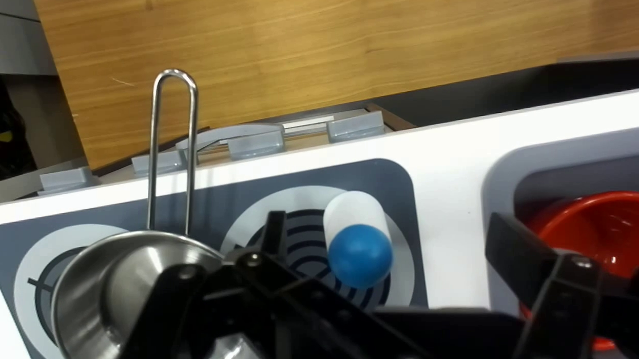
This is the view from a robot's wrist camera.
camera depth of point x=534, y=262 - 12.8 cm
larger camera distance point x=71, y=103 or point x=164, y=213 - Point x=71, y=103
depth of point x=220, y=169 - 20.4 cm
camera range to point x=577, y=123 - 18.7 cm
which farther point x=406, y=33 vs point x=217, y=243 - Point x=406, y=33
